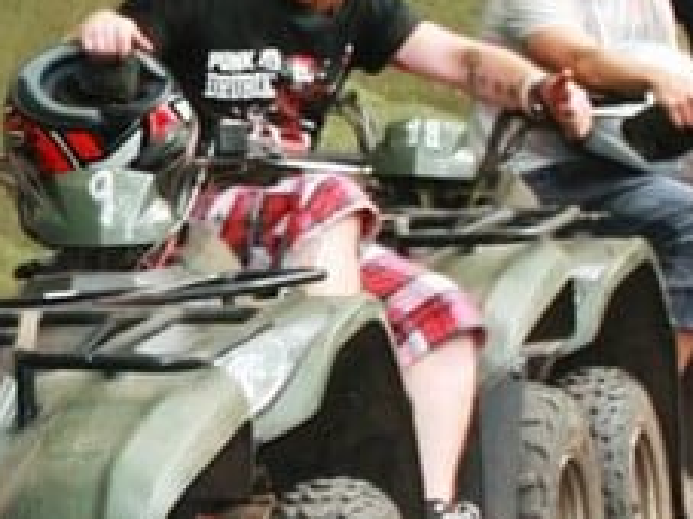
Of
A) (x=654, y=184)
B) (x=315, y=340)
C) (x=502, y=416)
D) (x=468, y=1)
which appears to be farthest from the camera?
(x=468, y=1)

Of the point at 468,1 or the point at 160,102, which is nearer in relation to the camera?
the point at 160,102

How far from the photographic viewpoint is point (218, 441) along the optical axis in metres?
5.59

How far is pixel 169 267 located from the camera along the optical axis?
21.8ft

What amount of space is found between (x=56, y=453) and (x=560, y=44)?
12.2ft

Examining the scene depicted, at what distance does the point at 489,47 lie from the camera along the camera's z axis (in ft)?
28.0

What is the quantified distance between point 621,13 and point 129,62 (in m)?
2.71

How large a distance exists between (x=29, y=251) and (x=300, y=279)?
3850 millimetres

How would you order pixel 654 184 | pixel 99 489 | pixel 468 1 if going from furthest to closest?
1. pixel 468 1
2. pixel 654 184
3. pixel 99 489

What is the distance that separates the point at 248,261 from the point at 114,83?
530 mm

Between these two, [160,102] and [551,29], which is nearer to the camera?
[160,102]

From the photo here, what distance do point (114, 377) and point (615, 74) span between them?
332 cm

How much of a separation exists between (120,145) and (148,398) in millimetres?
1165

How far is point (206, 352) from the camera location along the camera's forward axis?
19.6 feet

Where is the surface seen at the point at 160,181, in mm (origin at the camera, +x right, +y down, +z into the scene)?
(-332, -139, 6607)

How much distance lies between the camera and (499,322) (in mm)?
7619

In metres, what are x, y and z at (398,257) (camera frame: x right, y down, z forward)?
(0.11, 0.00, 7.59)

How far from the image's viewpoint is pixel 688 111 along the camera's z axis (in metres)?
8.73

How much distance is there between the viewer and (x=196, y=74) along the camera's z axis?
7.79 m

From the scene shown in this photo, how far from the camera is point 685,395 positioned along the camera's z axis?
9166mm

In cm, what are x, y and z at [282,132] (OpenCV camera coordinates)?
(-13, -26, 768)

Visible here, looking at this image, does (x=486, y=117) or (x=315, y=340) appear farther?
(x=486, y=117)

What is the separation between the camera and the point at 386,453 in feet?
22.3
